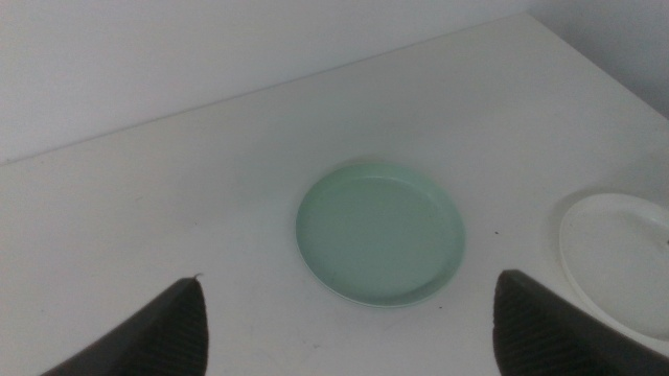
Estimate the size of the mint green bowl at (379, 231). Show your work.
True size ≈ 18.7 cm
Edges: (296, 235), (463, 235)
Size in pixels = 463 − 296 = 167 px
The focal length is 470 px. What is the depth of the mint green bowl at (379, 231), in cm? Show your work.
Distance from the camera = focal length × true size ÷ size in pixels = 470 × 18.7 ÷ 167 = 52.6 cm
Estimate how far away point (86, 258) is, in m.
0.497
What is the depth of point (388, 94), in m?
0.685
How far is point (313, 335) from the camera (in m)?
0.459
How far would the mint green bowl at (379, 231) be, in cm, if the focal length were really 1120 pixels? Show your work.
Distance from the camera = focal length × true size ÷ size in pixels = 1120 × 18.7 ÷ 167 = 125.4 cm
